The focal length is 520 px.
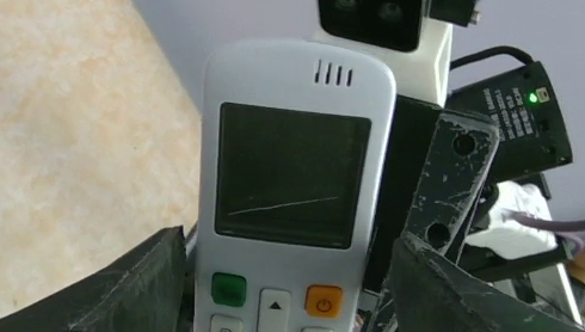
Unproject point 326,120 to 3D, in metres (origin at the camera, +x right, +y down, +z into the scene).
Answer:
(0.008, -0.011, 0.128)

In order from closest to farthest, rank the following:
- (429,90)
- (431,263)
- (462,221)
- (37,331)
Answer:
(37,331)
(431,263)
(462,221)
(429,90)

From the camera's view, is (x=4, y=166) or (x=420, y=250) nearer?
(x=420, y=250)

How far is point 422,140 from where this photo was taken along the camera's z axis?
18.4cm

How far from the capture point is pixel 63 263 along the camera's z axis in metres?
0.522

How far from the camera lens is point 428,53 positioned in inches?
8.06

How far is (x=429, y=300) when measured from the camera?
109mm

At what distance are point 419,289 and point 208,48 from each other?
0.758 metres

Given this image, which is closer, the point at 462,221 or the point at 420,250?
the point at 420,250

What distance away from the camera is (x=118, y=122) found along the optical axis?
0.653 meters

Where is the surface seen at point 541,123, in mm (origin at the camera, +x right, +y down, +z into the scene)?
(121, -20, 252)

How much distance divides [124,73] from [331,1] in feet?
1.799

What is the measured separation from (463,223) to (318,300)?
6.7 cm

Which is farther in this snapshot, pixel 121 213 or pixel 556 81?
pixel 556 81

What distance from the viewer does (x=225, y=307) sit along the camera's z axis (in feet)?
0.483

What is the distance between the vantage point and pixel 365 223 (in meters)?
0.139

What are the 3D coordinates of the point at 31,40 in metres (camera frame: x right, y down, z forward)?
(-0.292, -0.141, 0.571)

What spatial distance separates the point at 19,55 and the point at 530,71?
511mm

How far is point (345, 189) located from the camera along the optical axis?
0.134 meters

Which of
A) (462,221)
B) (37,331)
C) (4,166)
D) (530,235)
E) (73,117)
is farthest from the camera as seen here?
(73,117)

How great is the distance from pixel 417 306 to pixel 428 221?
0.066m

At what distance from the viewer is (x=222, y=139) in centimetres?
13.0

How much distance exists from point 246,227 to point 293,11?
66.8cm
